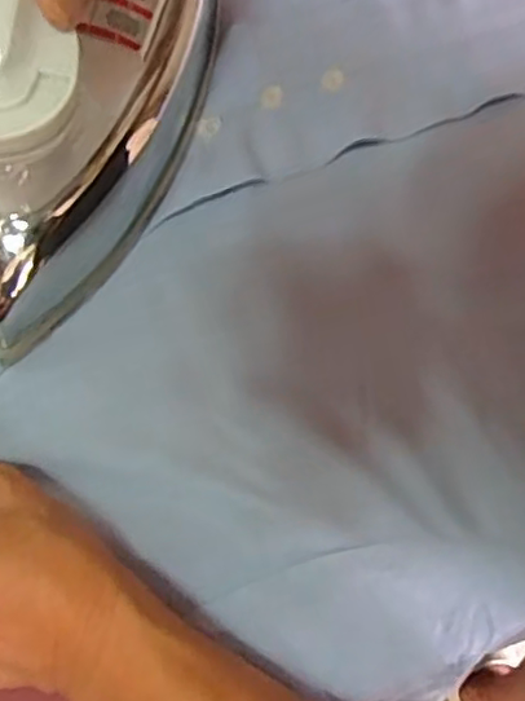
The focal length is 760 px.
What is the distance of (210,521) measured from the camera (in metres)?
0.302

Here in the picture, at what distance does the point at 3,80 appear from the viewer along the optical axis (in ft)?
0.758

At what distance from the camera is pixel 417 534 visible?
0.311m

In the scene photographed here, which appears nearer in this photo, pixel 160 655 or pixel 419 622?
pixel 160 655

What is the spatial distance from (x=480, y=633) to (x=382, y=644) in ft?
0.126

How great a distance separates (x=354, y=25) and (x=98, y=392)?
8.66 inches

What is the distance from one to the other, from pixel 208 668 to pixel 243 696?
14 millimetres

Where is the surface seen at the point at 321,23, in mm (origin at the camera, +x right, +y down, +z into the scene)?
(25, -154, 390)

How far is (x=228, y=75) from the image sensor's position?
0.367 meters

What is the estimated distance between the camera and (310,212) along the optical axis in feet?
1.172

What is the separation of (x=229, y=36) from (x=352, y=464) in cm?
20.7

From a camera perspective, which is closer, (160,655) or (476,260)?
(160,655)

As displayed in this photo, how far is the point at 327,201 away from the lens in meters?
0.360

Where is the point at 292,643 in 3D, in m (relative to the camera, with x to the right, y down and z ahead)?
(0.011, 0.114, 0.290)

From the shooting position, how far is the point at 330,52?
1.260ft

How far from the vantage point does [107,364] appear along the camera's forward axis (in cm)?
31.7

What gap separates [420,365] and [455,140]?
0.108 meters

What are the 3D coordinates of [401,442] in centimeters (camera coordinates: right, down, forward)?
(5.5, 4.0, 32.7)

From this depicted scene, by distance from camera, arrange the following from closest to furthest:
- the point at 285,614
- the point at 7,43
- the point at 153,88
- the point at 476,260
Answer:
the point at 7,43, the point at 285,614, the point at 153,88, the point at 476,260

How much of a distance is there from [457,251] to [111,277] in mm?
153

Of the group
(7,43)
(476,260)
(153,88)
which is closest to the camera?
(7,43)

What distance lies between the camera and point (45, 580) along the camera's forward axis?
0.241 meters
